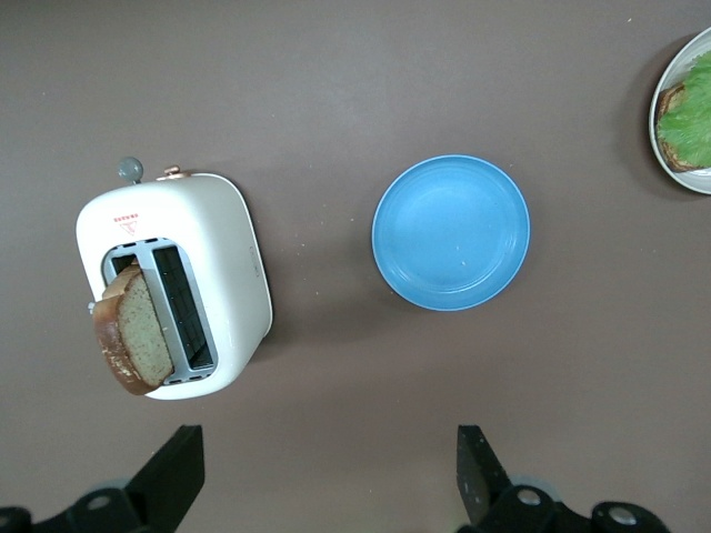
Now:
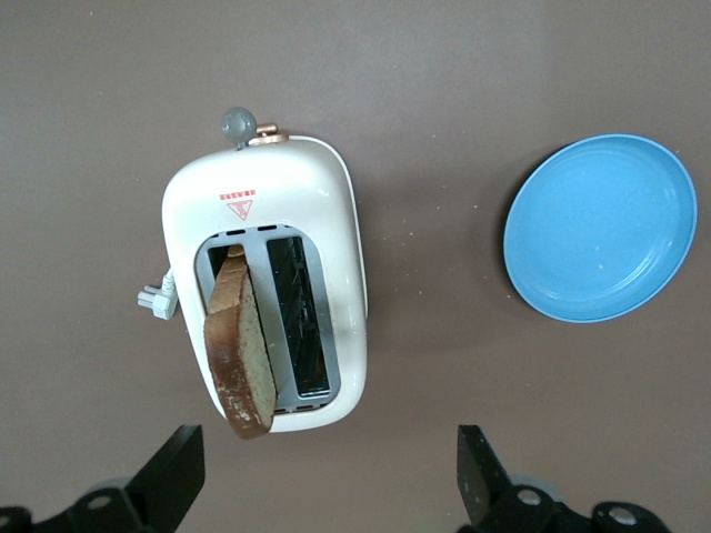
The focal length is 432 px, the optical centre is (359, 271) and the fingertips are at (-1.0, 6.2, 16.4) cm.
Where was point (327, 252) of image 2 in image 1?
[196, 256]
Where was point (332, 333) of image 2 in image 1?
[206, 316]
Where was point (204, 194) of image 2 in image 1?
[103, 218]
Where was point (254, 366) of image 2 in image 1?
[140, 339]
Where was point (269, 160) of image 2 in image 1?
[148, 191]
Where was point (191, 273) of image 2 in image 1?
[100, 276]
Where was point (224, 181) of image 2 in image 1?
[116, 208]
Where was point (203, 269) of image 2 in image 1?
[109, 273]
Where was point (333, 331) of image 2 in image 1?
[207, 315]
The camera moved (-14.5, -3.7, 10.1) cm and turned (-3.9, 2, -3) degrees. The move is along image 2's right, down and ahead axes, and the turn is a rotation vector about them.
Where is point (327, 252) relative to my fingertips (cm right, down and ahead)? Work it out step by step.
Same point in image 1: (196, 256)
Lens distortion: small
Corrected for the turn = (196, 256) rotated by (3.9, -2, 3) degrees = (179, 217)
Shift in x = 179 - 327 = -148 px
Pixels from centre = 179 - 359 = -180 px
Depth = (focal length · move right - pixels from centre · move ahead) / shift = (432 · (-14.5) - (-180) · 10.1) / (-148) = (-6264 - (-1818)) / (-148) = -4446 / (-148) = 30.0 cm
Right of the camera = (x - centre x) · depth / focal length = (327 - 359) · 30.0 / 432 = -2.2 cm
Down from the camera = (y - centre y) · depth / focal length = (252 - 271) · 30.0 / 432 = -1.3 cm
From the fingertips = (right, down, depth) - fingertips = (-2.2, -1.3, 30.0) - (-1.0, 6.2, 16.4) = (-1.2, -7.5, 13.6) cm
Between the fingers? no
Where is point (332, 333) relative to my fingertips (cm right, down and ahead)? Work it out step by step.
Same point in image 1: (206, 316)
Lens distortion: small
Corrected for the turn = (206, 316) rotated by (3.9, -2, 3) degrees = (188, 278)
Shift in x = 188 - 332 = -144 px
Pixels from centre = 188 - 359 = -171 px
Depth = (focal length · move right - pixels from centre · move ahead) / shift = (432 · (-14.5) - (-171) · 10.1) / (-144) = (-6264 - (-1727.1)) / (-144) = -4536.9 / (-144) = 31.5 cm
Right of the camera = (x - centre x) · depth / focal length = (332 - 359) · 31.5 / 432 = -2.0 cm
Down from the camera = (y - centre y) · depth / focal length = (333 - 271) · 31.5 / 432 = 4.5 cm
From the fingertips = (right, down, depth) - fingertips = (-2.0, 4.5, 31.5) - (-1.0, 6.2, 16.4) = (-1.0, -1.7, 15.1) cm
Between the fingers? no
